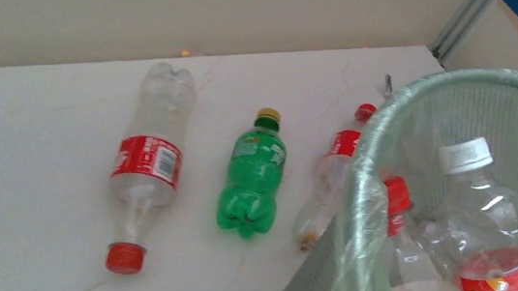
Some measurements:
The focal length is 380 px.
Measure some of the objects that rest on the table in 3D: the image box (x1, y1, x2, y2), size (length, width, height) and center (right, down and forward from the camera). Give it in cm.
- green plastic bottle: [217, 108, 287, 239], [15.7, 5.7, 6.1], [-0.4, 2.6, 43.4] cm

